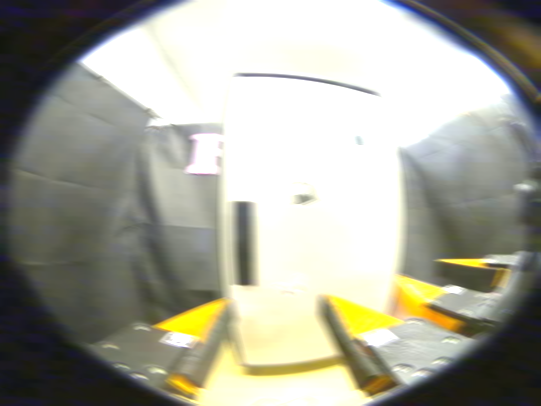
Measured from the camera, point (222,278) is 290 mm away.
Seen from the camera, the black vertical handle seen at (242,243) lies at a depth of 292 mm.
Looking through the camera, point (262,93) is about 323 mm away.
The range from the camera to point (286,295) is 288 mm.
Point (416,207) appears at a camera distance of 734 mm.
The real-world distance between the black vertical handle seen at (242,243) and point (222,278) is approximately 89 mm.
